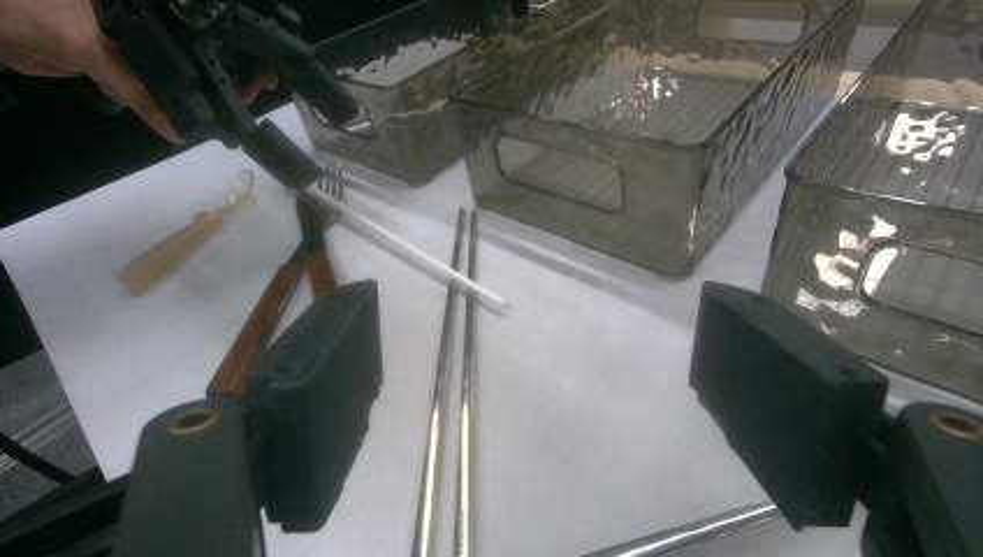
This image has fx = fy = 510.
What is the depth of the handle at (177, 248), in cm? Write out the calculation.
True size ≈ 7.7 cm
Edges: (125, 285), (220, 219)
Size in pixels = √((220 - 125)² + (285 - 219)²) = 116 px
Distance from the camera = focal length · true size / size in pixels = 510 · 7.7 / 116 = 33.9 cm
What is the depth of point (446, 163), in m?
0.381
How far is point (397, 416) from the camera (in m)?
0.225
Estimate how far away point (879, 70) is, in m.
0.255
